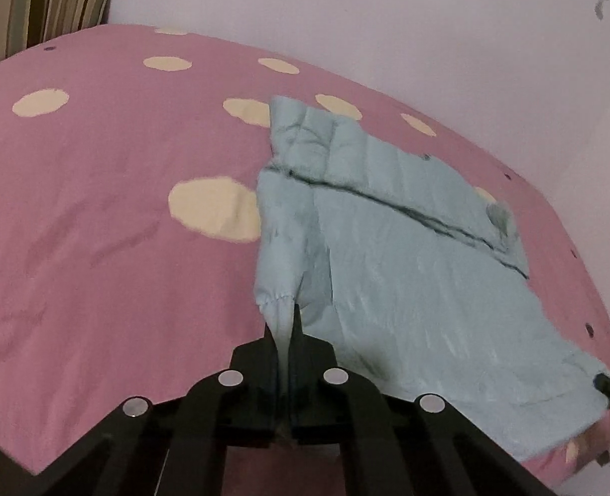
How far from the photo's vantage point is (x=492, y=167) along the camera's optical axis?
31.25 inches

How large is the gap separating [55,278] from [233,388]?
188 mm

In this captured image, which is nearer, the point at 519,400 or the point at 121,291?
the point at 121,291

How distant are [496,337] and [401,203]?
0.643ft

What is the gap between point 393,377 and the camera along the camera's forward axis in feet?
0.709

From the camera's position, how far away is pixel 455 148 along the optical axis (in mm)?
734

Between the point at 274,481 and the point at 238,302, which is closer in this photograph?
the point at 274,481

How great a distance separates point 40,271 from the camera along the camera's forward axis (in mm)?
166

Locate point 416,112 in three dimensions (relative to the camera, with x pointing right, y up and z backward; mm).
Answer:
(338, 398, -815)

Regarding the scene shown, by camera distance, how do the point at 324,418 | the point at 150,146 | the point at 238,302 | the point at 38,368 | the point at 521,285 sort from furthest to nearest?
the point at 521,285 → the point at 150,146 → the point at 238,302 → the point at 38,368 → the point at 324,418

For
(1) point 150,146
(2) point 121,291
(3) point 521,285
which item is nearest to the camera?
(2) point 121,291

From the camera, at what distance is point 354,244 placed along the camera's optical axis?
0.966ft

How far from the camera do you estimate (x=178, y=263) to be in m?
0.226

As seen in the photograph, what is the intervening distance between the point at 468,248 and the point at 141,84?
55.8cm

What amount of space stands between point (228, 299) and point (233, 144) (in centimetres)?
22.5

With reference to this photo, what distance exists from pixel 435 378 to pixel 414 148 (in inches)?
19.70

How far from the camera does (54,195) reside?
0.212 metres

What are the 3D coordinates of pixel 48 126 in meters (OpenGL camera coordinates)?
(-0.323, 0.154, -0.268)

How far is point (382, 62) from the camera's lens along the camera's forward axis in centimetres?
75.8

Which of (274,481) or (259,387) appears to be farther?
(274,481)

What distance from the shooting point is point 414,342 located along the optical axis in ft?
0.812

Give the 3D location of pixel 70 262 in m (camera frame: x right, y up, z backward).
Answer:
(-0.176, -0.012, -0.183)

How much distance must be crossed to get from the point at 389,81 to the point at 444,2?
0.317 meters
